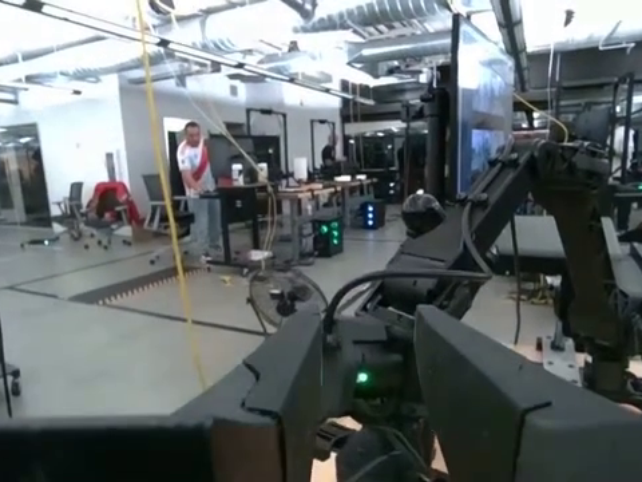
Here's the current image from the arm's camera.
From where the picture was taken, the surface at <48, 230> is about 6.15 m away.
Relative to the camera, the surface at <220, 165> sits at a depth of 5.17 m.
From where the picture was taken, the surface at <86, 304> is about 3.92 m away.
